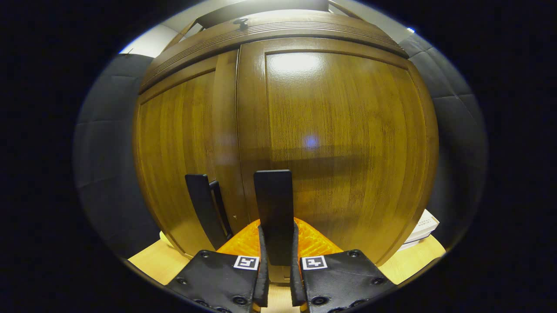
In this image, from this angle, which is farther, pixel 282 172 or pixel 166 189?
pixel 166 189

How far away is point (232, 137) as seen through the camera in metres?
0.140

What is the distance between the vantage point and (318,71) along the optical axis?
11.7 centimetres

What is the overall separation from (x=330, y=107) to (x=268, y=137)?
0.072 meters

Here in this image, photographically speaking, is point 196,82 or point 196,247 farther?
point 196,247

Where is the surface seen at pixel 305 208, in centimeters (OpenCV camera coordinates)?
(2.9, 6.2, 14.5)

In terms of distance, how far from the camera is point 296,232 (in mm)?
101

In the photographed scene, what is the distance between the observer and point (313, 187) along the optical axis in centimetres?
13.9

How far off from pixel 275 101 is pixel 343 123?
7.2 centimetres

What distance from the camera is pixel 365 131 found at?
12.3cm

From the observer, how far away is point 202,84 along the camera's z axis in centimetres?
13.4

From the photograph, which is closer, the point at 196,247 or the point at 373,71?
the point at 373,71

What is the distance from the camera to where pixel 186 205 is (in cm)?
17.0

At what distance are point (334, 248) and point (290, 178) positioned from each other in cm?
7.0

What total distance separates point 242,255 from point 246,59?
21.4 centimetres

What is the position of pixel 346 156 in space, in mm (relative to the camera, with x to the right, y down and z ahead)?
(68, -4, 131)

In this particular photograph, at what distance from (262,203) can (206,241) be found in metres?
0.181

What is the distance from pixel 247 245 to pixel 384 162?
16.4cm

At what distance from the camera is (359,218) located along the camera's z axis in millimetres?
139

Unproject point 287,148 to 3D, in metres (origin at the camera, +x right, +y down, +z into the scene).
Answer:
(0.008, -0.013, 0.136)

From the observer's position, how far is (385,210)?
13.2 centimetres
